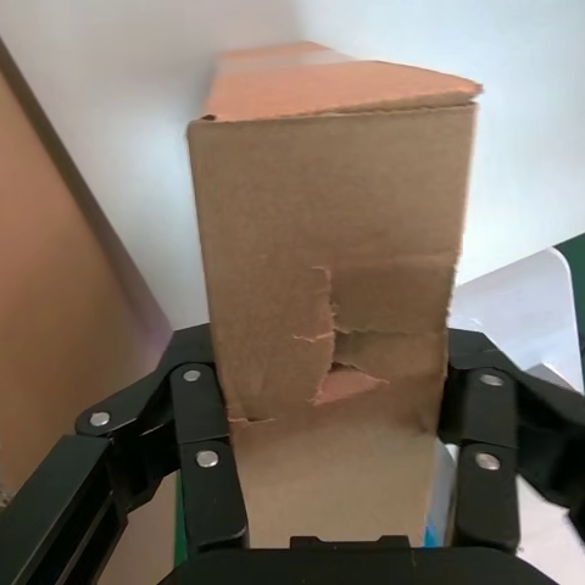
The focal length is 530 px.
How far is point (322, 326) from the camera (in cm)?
11.3
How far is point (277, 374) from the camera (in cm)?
11.8
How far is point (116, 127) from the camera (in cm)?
31.6
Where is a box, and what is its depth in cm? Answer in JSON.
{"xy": [329, 139], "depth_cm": 9.5}
